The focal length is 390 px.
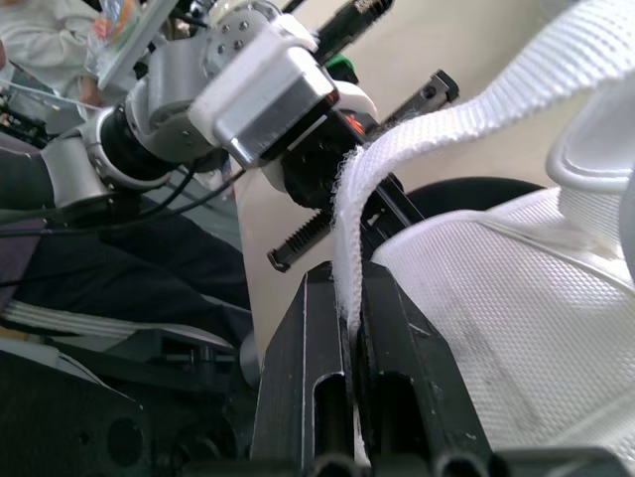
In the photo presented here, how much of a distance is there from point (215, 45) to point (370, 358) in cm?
18.8

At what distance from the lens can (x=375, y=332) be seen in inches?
2.59

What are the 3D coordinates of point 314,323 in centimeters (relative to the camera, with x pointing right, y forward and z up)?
(-0.1, 6.8, -1.4)

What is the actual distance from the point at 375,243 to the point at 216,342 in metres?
0.765

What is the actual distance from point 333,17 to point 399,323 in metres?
0.116

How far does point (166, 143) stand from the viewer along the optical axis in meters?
0.243

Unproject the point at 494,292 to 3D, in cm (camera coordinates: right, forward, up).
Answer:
(4.9, 10.9, -1.5)

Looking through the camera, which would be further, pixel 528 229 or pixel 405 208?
pixel 405 208

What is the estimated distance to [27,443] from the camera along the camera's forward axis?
202mm

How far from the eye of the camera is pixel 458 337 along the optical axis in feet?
0.353

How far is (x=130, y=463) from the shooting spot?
0.248 metres

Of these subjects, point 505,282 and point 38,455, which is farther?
point 38,455

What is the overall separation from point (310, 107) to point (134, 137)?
17.1cm

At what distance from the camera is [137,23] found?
121.2 cm

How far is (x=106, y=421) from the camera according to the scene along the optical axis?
247 millimetres

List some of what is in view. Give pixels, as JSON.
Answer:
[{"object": "white strap", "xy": [476, 108]}]

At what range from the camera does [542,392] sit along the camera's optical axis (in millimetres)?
94
